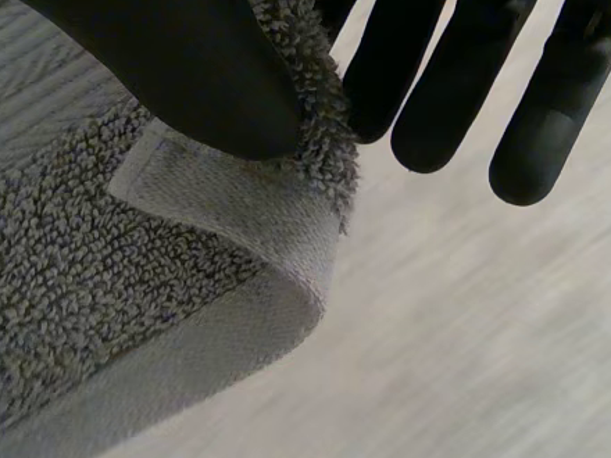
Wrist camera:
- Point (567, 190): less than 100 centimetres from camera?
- Yep
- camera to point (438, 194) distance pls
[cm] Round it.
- 58 centimetres
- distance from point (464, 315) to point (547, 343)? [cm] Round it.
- 11 centimetres
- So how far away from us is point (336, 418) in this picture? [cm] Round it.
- 56 centimetres
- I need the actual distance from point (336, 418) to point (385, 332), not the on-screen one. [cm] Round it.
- 10 centimetres
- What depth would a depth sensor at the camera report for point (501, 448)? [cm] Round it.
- 59 centimetres
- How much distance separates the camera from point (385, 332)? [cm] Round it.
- 57 centimetres
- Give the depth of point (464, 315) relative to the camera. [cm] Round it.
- 59 centimetres
